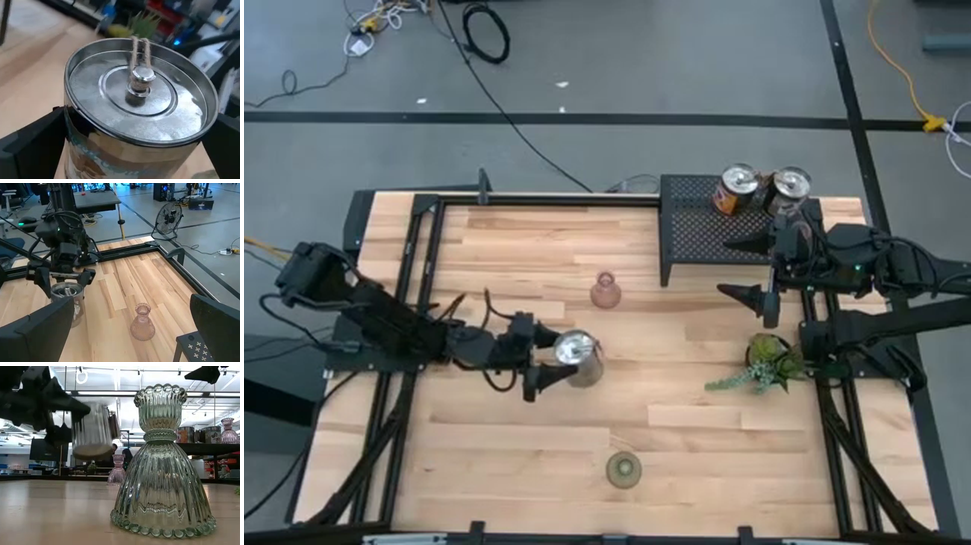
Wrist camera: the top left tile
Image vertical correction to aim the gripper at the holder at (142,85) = up
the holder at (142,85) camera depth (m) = 0.087
